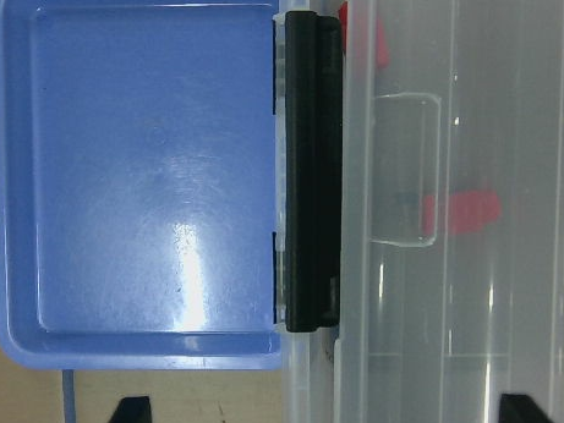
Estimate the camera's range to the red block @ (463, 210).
About 32.6 centimetres
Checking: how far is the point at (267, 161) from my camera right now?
About 49.2 centimetres
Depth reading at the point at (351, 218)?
About 32.0 centimetres
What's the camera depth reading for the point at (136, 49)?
About 49.0 centimetres
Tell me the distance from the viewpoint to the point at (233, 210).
About 49.6 centimetres
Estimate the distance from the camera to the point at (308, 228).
About 31.9 centimetres
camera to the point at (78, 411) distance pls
About 51.3 centimetres
